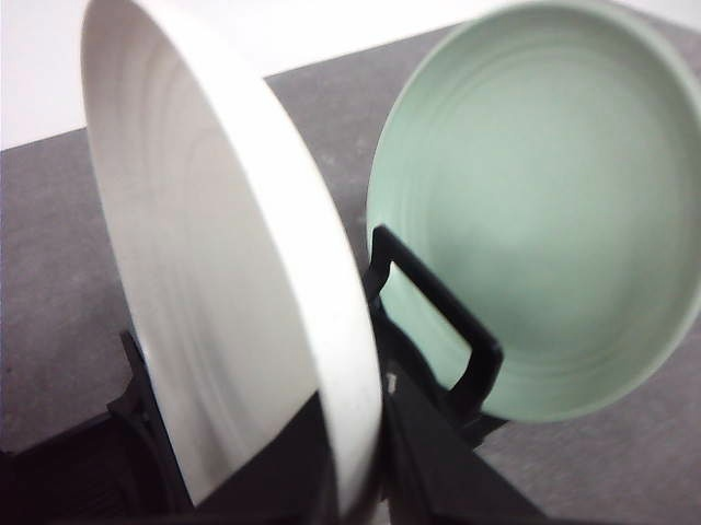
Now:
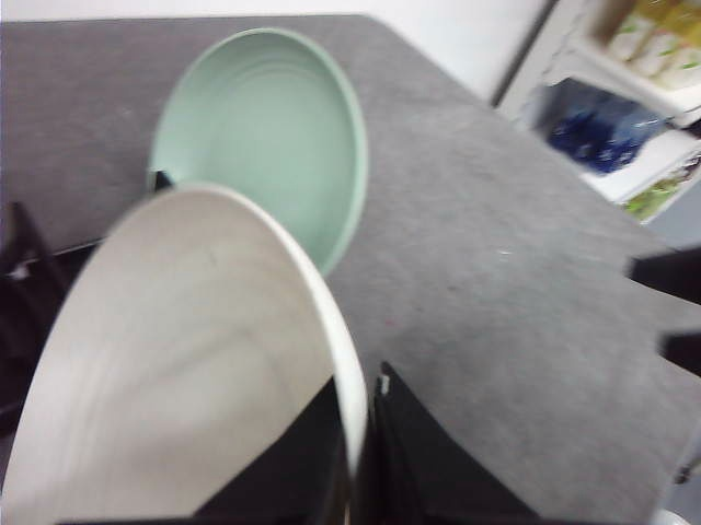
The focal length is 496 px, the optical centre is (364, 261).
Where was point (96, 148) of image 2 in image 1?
hidden
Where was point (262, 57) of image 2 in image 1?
[503, 48]
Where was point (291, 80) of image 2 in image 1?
[553, 69]
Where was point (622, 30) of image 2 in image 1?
out of view
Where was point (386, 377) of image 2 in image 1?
on the gripper
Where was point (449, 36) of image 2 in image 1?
out of view
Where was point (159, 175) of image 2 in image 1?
[378, 232]
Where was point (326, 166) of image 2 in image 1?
[633, 189]
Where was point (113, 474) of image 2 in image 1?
out of view
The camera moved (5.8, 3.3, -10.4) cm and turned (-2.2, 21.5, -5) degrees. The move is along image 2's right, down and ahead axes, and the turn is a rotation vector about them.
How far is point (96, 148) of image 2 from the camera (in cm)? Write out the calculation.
Match in image 1: hidden, so can't triangulate
Depth ≈ 47.1 cm
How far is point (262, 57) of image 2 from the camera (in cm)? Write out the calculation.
Match in image 1: (503, 48)
Lens distortion: small
Without the rotation = (503, 48) rotated by (2.2, -21.5, 5) degrees = (333, 38)
Parallax in x = 333 - 262 = 71 px
Pixels from centre = 333 - 364 = -31 px
Depth = (focal length × move right - pixels from centre × move ahead) / parallax = (496 × 5.8 - (-31) × (-10.4)) / 71 = (2876.8 - 322.4) / 71 = 2554.4 / 71 = 36.0 cm
